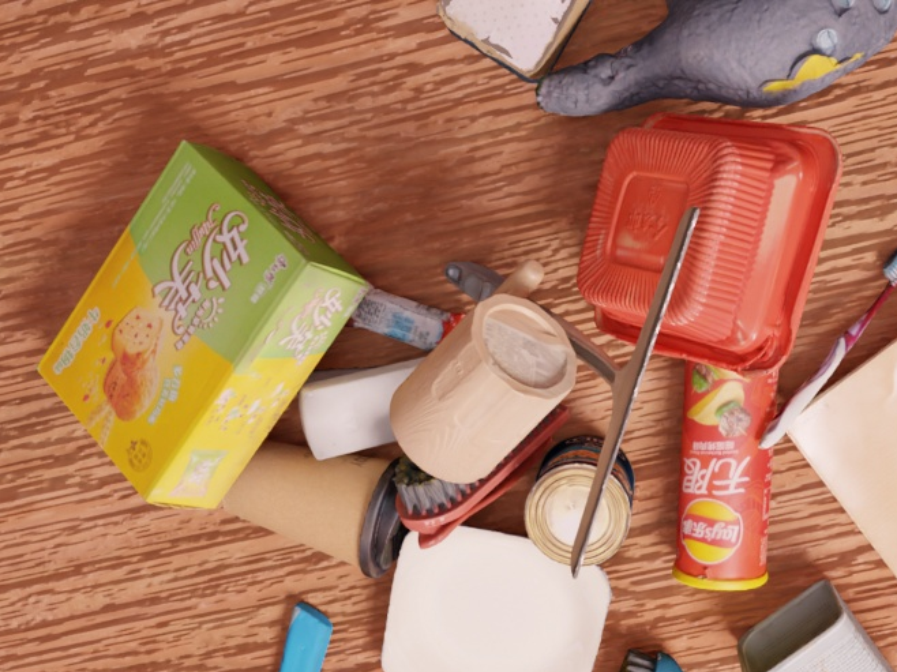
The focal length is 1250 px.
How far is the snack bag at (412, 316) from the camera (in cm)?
92.7
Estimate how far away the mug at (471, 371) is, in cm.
81.7
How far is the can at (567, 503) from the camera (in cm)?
90.7
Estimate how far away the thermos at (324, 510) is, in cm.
93.6
